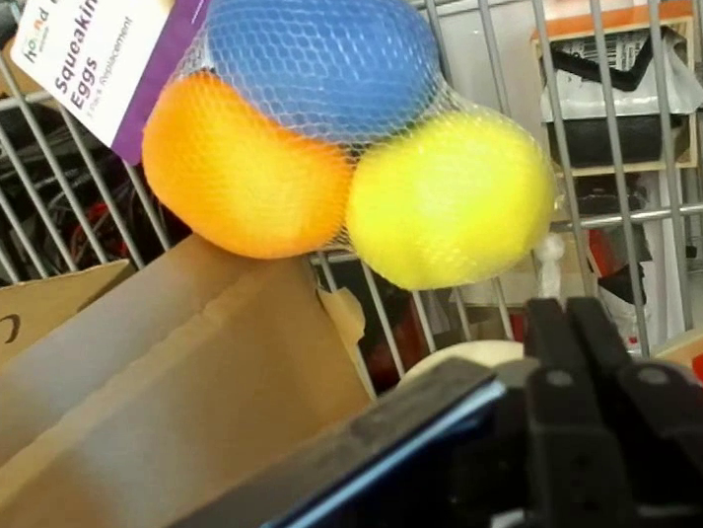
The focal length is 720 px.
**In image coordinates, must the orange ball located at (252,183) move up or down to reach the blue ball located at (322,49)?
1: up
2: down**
1

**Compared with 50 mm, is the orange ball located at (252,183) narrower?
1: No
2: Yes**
1

